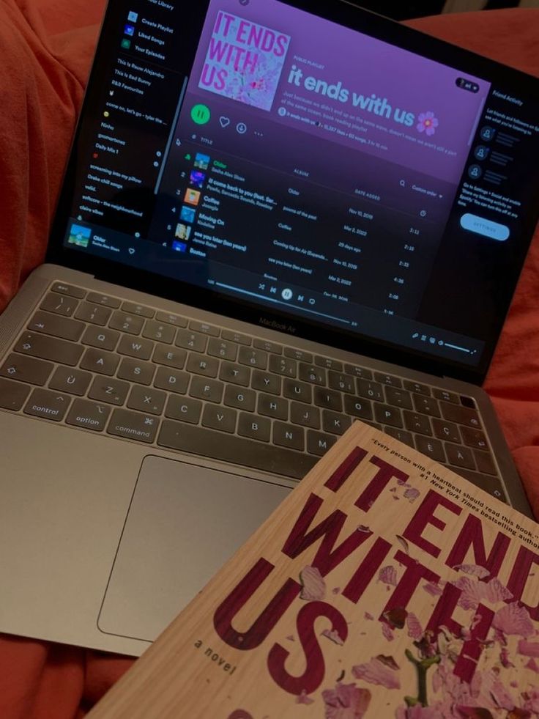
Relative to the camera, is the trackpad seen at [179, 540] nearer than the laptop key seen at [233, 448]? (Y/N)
Y.
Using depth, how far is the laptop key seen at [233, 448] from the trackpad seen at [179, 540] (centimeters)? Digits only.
6.7
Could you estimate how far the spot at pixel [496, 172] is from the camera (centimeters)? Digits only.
49.2
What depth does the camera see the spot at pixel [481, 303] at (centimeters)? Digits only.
50.3
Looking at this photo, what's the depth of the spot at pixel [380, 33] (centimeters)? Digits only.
46.6
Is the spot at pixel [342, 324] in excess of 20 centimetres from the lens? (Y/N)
Y.
